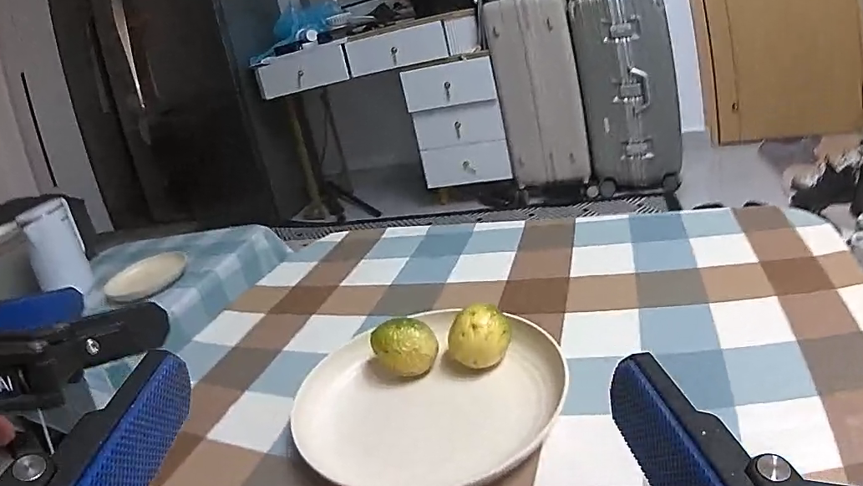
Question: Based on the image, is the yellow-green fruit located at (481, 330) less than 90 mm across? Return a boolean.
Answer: True

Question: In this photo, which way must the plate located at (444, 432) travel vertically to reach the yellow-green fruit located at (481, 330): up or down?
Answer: Up

